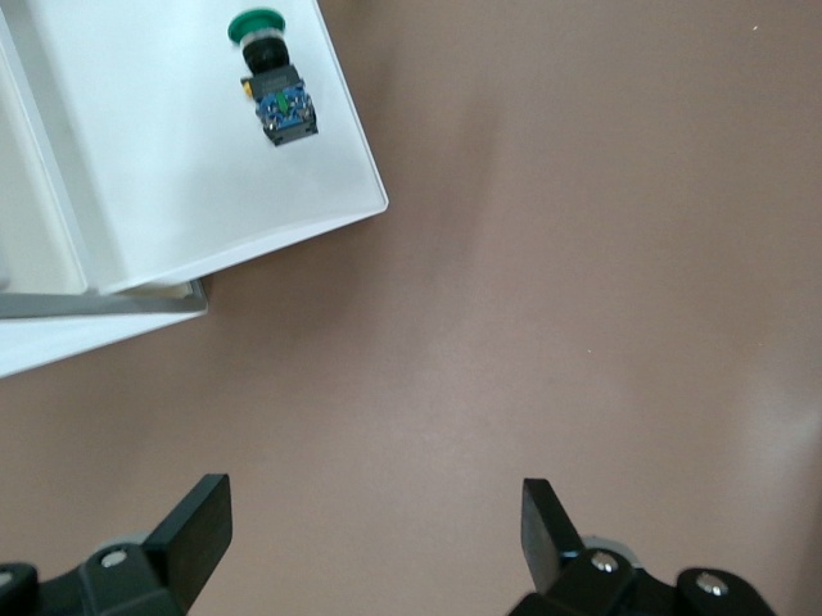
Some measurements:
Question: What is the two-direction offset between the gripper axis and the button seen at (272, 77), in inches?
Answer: Left 3.1 inches, up 7.5 inches

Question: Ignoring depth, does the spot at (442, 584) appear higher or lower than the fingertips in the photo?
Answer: Lower

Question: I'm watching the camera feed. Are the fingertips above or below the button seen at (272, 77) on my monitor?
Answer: Below

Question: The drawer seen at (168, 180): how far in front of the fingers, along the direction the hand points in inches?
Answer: 7.8 inches

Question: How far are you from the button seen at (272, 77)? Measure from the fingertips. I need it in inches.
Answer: 10.8 inches

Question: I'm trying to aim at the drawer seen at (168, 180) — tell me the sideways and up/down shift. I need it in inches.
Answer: Left 6.2 inches, up 5.1 inches

